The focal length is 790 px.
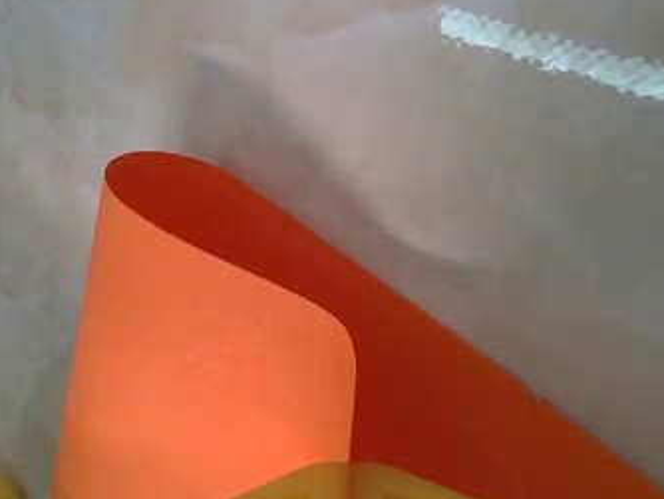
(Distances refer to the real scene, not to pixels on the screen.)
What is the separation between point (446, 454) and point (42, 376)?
107 millimetres

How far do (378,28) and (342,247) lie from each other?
2.9cm

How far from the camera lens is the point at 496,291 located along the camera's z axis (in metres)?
0.09

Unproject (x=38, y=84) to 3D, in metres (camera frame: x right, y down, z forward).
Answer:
(-0.055, -0.031, 0.147)

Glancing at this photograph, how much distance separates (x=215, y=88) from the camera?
11.4 centimetres

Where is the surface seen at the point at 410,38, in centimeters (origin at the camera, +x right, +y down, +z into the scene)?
(0.9, -2.5, 9.0)

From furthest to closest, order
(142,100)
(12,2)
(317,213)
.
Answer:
(12,2)
(142,100)
(317,213)

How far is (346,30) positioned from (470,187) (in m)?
0.03

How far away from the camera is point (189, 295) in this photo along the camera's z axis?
106mm

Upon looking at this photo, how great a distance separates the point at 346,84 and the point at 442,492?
0.05m

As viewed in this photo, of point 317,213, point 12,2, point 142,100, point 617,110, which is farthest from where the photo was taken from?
point 12,2

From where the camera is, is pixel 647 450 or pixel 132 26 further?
pixel 132 26

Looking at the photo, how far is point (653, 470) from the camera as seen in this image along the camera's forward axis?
8.2 cm

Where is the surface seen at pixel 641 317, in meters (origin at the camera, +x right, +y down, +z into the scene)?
(0.031, 0.007, 0.079)

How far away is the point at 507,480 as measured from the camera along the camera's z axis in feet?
0.29

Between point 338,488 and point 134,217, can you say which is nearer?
point 338,488

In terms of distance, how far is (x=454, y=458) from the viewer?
9.2cm

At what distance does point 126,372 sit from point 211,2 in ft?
0.18

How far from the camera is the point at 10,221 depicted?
0.17 meters

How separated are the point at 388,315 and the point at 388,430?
0.046 feet

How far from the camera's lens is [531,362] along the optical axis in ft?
0.29

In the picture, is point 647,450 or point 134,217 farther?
point 134,217

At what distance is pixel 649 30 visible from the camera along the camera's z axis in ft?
0.24
